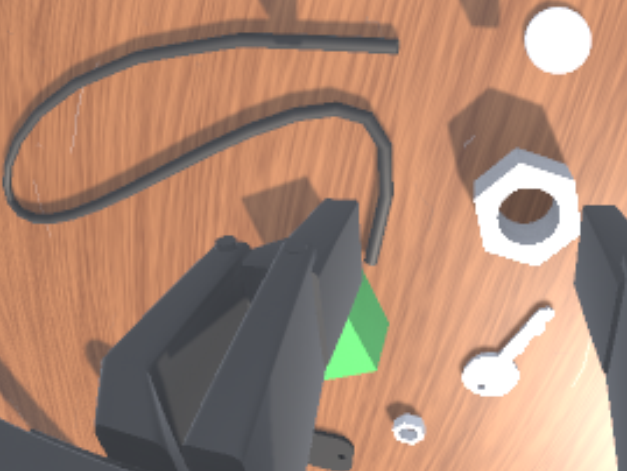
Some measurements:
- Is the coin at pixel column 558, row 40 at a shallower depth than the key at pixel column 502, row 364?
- yep
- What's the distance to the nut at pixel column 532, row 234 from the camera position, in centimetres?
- The nut at pixel column 532, row 234 sits about 16.4 centimetres away.
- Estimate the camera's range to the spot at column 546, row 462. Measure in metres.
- Approximately 0.224 metres.
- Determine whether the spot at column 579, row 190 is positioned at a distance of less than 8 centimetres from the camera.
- nope
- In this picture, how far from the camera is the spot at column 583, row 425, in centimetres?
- Looks like 20.8 centimetres.
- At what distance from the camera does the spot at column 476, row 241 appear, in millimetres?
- I'd estimate 181 millimetres.
